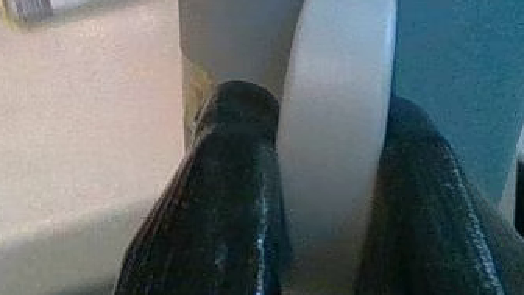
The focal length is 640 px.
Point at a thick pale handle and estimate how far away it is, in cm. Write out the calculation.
Position in the image: (337, 83)
Endpoints: (278, 127), (383, 141)
Span in pixels = √((383 − 278)² + (141 − 127)²) = 106 px
Actual span ≈ 1.2 cm
Distance from the camera = focal length × actual span / span in pixels = 640 × 1.2 / 106 = 7.2 cm
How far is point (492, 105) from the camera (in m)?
0.119
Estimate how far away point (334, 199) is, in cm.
7.4
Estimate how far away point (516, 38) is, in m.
0.113
